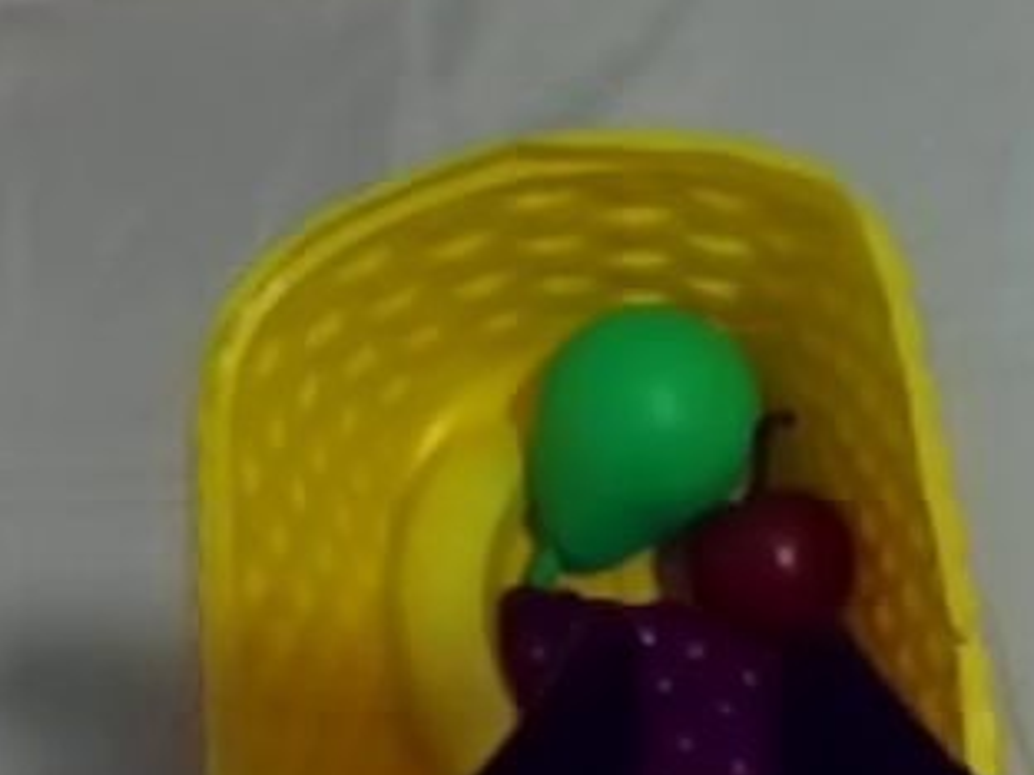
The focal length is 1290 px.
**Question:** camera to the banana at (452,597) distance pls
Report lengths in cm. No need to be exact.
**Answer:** 39

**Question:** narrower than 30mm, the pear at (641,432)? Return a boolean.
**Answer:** False

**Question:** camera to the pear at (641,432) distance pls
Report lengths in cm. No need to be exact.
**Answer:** 37

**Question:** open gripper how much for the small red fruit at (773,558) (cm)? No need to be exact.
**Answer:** 5

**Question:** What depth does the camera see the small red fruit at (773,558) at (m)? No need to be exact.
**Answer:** 0.36

